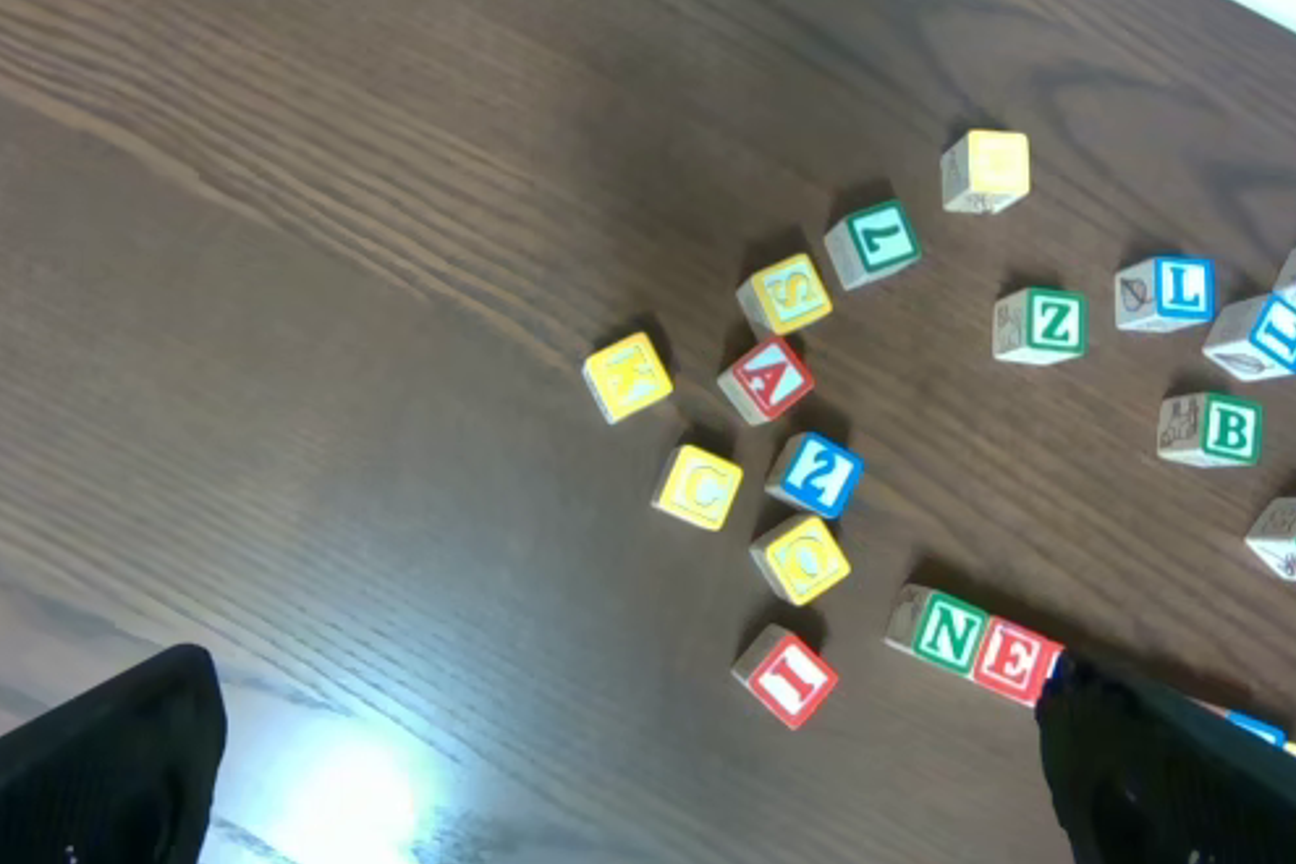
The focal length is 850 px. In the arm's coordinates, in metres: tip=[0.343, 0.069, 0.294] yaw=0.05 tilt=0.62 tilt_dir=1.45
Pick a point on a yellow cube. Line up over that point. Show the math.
Yellow cube: at (702, 477)
Spot straight below the gripper: (542, 565)
Error right in the image ~ 0.069 m
Error up in the image ~ 0.040 m
Image right, in the arm's axes = (cos(yaw), sin(yaw)) = (cos(0.05), sin(0.05)) = (0.999, 0.050)
Image up, in the arm's axes = (-sin(yaw), cos(yaw)) = (-0.050, 0.999)
Move = error right * image right + error up * image up = 0.069 * (0.999, 0.050) + 0.040 * (-0.050, 0.999) = (0.067, 0.043) m
New position = tip + move = (0.343, 0.069) + (0.067, 0.043) = (0.410, 0.112) m
Distance to move = sqrt(0.067**2 + 0.043**2) = 0.080 m
Already lined up (within 0.02 m)? 0.080 >= 0.02, so no
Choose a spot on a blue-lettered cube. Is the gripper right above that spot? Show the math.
Blue-lettered cube: at (812, 475)
Spot straight below the gripper: (542, 565)
Error right in the image ~ 0.118 m
Error up in the image ~ 0.041 m
Image right, in the arm's axes = (cos(yaw), sin(yaw)) = (cos(0.05), sin(0.05)) = (0.999, 0.050)
Image up, in the arm's axes = (-sin(yaw), cos(yaw)) = (-0.050, 0.999)
Move = error right * image right + error up * image up = 0.118 * (0.999, 0.050) + 0.041 * (-0.050, 0.999) = (0.116, 0.047) m
New position = tip + move = (0.343, 0.069) + (0.116, 0.047) = (0.459, 0.116) m
Distance to move = sqrt(0.116**2 + 0.047**2) = 0.125 m
Lined up (within 0.02 m)? 0.125 >= 0.02, so no
